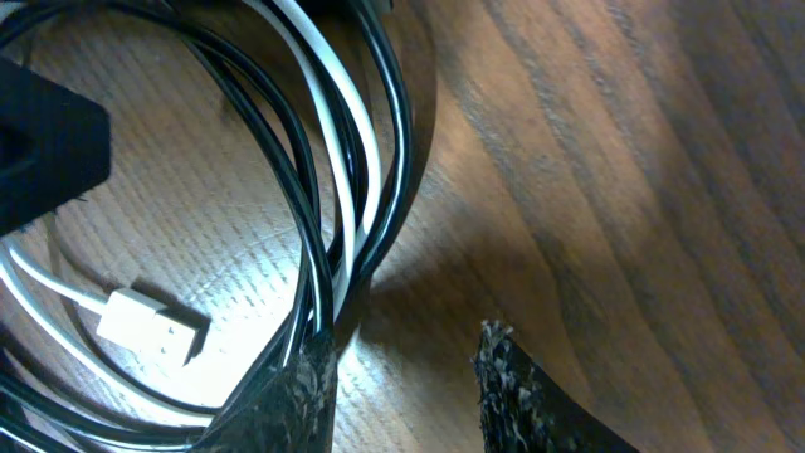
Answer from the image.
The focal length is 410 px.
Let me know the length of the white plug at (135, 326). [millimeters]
28 mm
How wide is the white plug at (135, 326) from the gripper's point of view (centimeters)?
1.6 cm
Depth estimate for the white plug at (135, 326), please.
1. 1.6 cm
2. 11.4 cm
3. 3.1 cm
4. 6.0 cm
2. 11.4 cm
